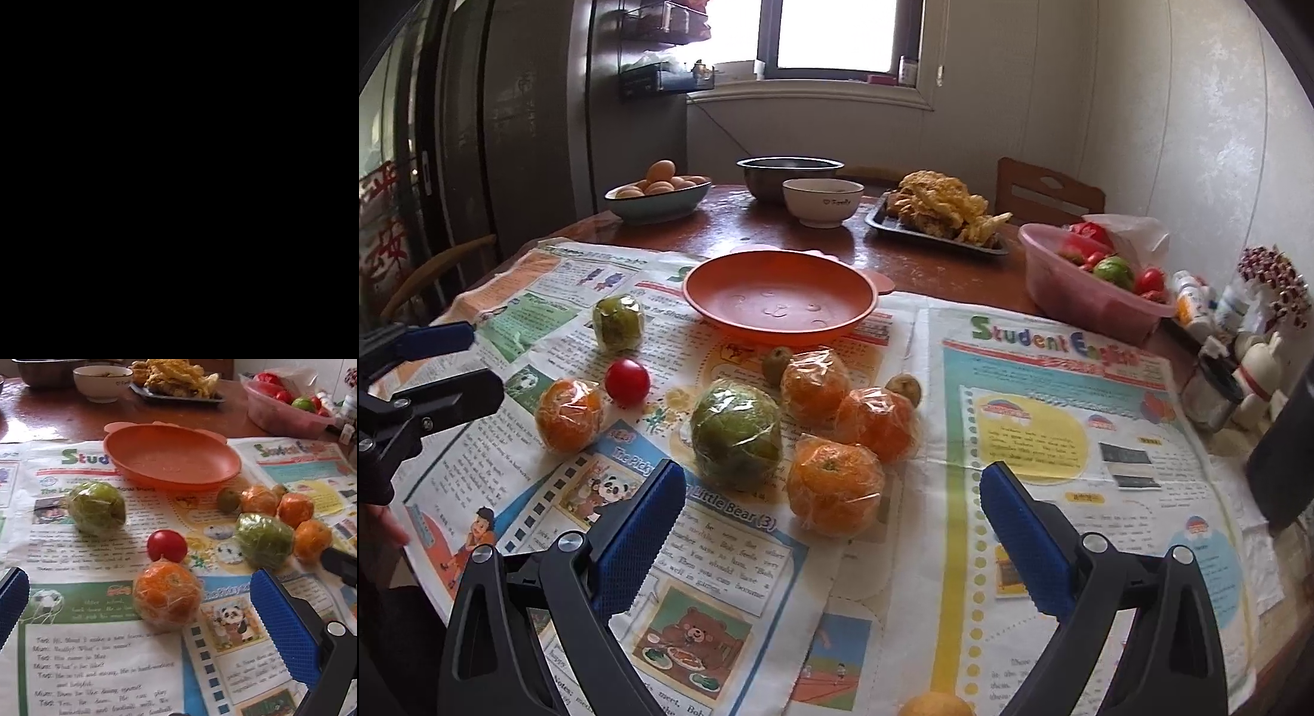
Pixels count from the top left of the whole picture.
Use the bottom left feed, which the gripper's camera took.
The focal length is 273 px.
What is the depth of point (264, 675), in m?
0.13
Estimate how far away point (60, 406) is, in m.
0.46
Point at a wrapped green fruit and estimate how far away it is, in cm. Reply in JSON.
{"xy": [97, 507], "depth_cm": 19.9}
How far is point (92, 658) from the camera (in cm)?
13.7
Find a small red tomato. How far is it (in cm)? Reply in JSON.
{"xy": [166, 545], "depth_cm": 19.2}
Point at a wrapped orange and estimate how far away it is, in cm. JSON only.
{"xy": [168, 595], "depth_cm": 14.8}
